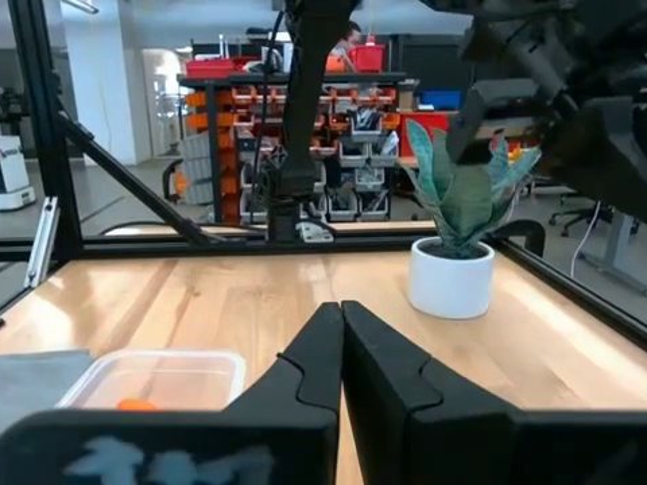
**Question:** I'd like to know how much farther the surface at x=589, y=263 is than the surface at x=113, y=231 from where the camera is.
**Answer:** 85.0 inches

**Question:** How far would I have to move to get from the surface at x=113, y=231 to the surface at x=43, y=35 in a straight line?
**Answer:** 13.1 inches

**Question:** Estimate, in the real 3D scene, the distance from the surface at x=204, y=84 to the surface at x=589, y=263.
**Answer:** 104.3 inches

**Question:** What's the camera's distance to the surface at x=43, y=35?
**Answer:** 22.9 inches

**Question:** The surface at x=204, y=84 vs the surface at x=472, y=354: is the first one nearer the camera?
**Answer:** no

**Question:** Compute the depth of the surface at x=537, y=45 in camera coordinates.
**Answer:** 11.1 inches

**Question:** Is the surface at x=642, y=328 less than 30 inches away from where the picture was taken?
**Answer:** yes

